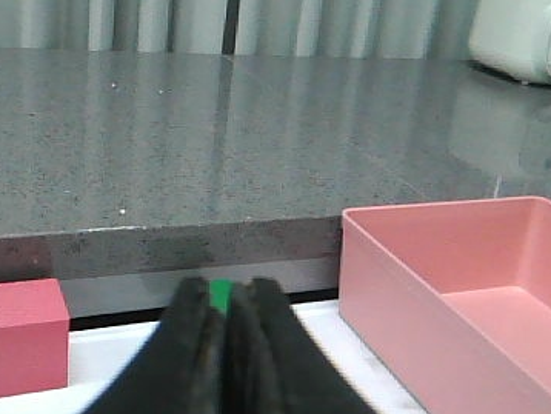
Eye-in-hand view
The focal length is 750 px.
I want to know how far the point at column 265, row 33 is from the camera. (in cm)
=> around 128.2 centimeters
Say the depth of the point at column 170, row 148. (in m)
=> around 0.806 meters
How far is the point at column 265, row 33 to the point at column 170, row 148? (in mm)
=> around 540 millimeters
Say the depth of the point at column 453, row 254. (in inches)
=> around 29.5 inches
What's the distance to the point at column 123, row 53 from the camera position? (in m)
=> around 1.167 meters
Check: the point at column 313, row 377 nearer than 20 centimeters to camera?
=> yes
